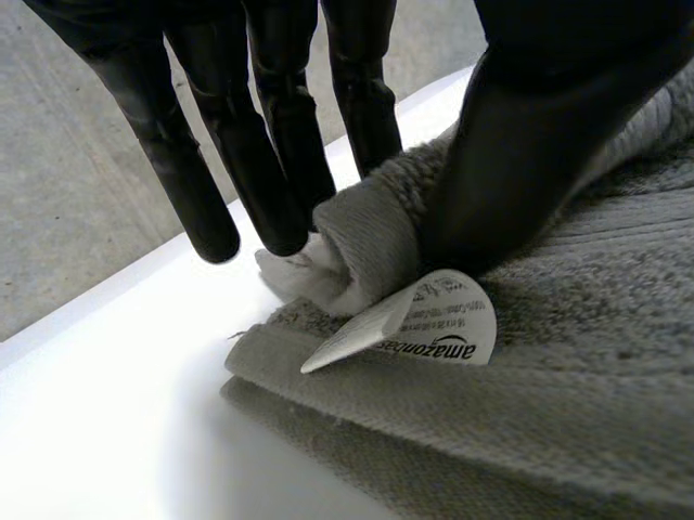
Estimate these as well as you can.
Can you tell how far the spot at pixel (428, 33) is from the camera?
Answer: ~853 mm.
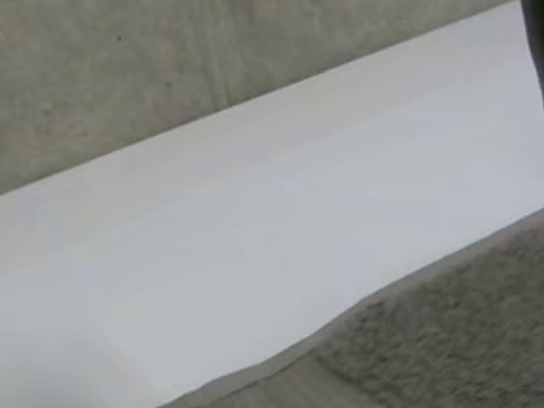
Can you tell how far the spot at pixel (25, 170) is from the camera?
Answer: ~577 mm.
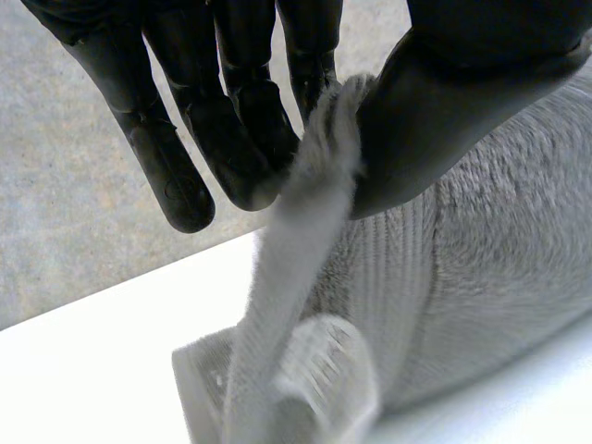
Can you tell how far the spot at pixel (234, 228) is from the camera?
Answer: ~716 mm.
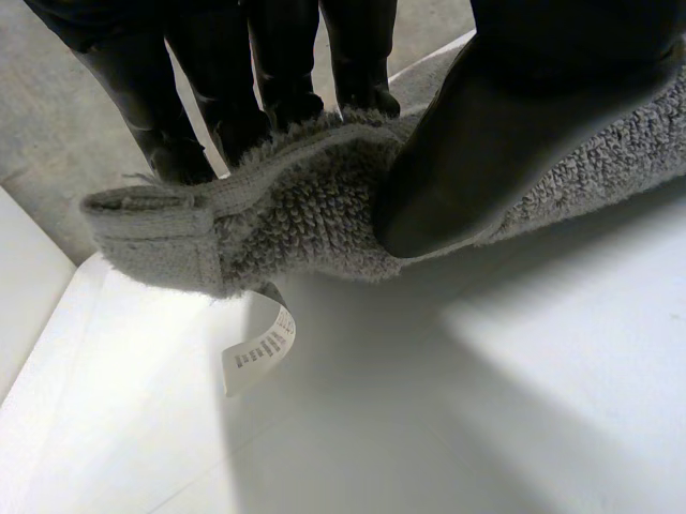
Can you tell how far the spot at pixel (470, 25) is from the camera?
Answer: ~710 mm.
